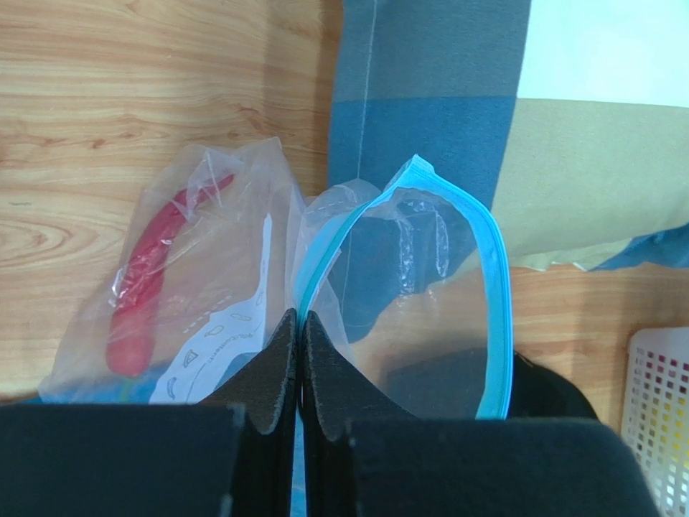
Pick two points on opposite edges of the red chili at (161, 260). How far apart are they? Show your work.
Physical size ≈ 13.9 cm
Edge pixels: (112, 371), (192, 194)
Apparent size = √((192 − 112)² + (371 − 194)²) = 194 px
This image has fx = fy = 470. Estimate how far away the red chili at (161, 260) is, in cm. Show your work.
Distance = focal length × physical size ÷ apparent size = 470 × 13.9 ÷ 194 = 33.7 cm
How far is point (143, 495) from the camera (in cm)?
3.0
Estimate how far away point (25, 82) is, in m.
0.311
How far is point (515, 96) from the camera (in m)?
0.257
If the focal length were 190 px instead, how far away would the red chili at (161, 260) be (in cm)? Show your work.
Distance = focal length × physical size ÷ apparent size = 190 × 13.9 ÷ 194 = 13.6 cm
